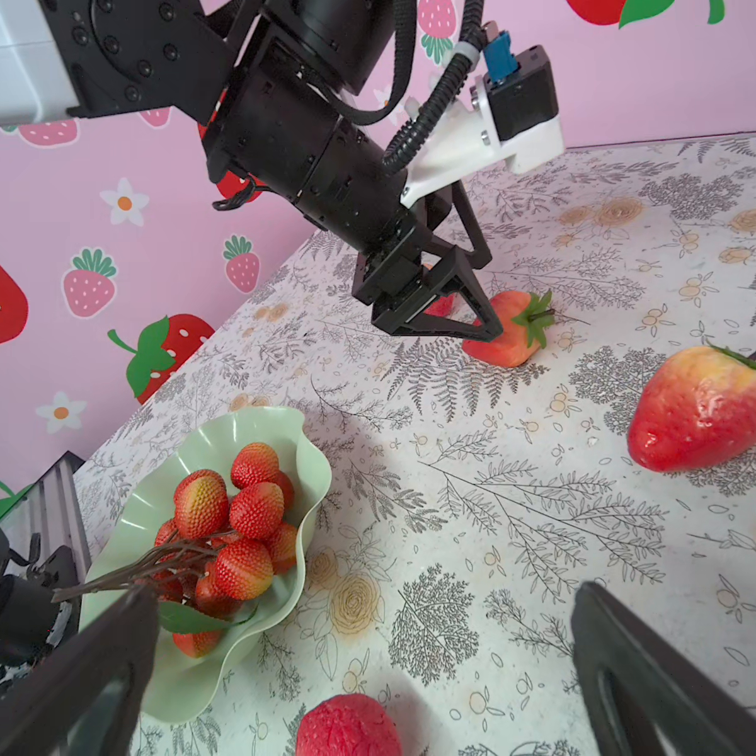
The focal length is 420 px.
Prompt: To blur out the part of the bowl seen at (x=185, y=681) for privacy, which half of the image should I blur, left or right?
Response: left

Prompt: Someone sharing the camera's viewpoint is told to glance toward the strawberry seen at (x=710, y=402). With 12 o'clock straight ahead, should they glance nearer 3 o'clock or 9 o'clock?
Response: 3 o'clock

